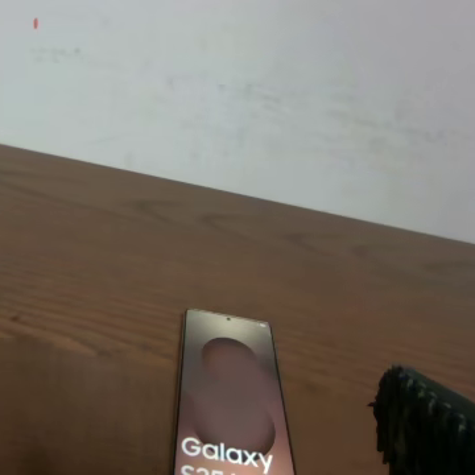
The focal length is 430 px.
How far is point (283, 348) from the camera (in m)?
0.363
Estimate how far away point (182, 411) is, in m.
0.281
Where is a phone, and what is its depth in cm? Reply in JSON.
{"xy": [232, 434], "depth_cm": 27.1}
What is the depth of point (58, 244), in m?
0.420
